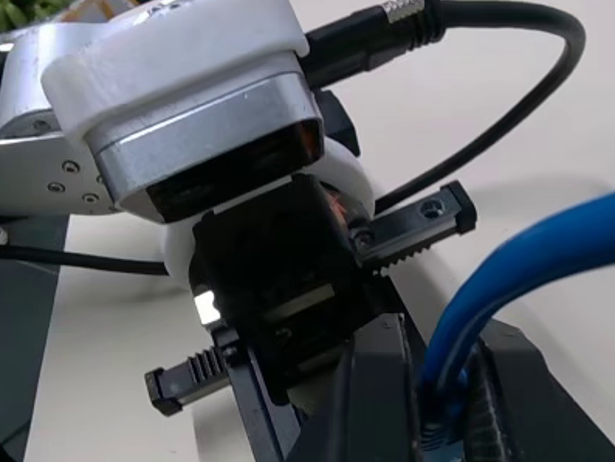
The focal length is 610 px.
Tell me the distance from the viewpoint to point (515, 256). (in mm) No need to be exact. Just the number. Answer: 59
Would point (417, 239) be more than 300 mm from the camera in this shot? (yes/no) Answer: no
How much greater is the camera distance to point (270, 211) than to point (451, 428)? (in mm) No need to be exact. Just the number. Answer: 75
